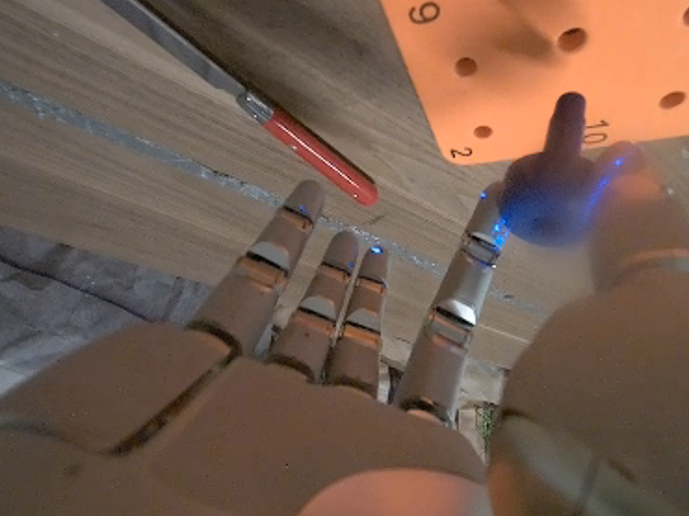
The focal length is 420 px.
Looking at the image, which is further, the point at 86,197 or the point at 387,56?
the point at 86,197

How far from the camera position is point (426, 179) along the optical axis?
262 millimetres

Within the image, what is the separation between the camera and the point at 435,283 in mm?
418

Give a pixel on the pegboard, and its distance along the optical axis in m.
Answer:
(602, 32), 0.145 m

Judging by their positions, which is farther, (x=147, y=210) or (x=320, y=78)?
(x=147, y=210)

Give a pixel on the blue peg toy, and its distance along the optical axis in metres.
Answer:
(556,177), 0.108 metres

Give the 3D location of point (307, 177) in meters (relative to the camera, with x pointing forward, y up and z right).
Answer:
(0.280, 0.048, -0.023)

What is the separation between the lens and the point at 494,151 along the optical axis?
0.210 meters

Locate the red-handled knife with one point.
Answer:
(318, 160)

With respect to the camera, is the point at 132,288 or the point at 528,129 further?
the point at 132,288

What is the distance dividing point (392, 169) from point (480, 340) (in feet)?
1.373

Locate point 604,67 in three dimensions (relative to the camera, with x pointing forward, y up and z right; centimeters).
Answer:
(15.7, 6.9, 10.2)

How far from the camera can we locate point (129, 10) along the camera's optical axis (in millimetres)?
186

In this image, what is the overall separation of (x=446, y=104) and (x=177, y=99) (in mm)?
141

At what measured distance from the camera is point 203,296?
537mm

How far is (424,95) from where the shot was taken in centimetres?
18.7

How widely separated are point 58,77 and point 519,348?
0.599 metres

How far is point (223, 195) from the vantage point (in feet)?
1.055

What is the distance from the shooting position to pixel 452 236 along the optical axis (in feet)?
1.064

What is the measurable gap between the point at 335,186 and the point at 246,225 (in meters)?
0.108
